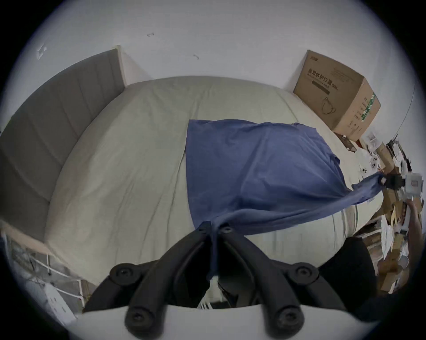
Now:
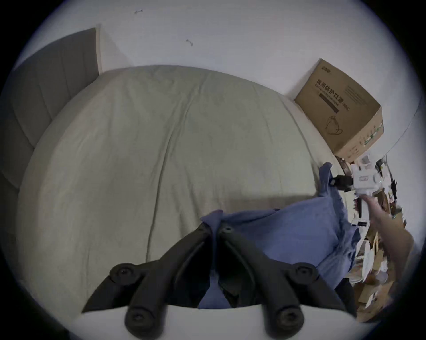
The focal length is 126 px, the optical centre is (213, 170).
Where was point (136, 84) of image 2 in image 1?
[162, 92]
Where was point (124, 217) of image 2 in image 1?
[166, 155]
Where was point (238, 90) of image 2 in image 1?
[238, 89]
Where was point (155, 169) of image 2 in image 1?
[184, 134]
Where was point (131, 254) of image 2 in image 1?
[168, 173]
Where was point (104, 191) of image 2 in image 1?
[153, 145]
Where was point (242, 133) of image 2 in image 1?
[239, 115]
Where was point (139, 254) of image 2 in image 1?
[173, 172]
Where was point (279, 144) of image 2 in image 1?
[269, 120]
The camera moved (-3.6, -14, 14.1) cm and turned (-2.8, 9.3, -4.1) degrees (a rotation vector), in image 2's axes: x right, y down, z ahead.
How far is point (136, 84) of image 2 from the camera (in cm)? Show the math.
Same point in image 1: (162, 92)
Lens distortion: too large to triangulate
Depth by eye ~ 36.3 cm
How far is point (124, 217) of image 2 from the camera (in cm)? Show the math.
Same point in image 1: (166, 155)
Lens distortion: too large to triangulate
Depth by eye ~ 15.8 cm
